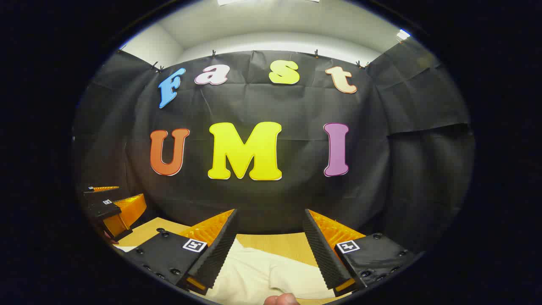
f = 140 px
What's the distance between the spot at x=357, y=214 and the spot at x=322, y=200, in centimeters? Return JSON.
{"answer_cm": 29.2}
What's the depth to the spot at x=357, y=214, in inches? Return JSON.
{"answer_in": 25.0}
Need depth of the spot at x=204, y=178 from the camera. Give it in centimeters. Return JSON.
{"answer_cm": 61.5}
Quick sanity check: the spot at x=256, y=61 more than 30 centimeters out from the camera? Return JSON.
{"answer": true}
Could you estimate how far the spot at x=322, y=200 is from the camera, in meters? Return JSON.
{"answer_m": 0.644}
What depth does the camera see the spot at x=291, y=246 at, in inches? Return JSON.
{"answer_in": 19.4}
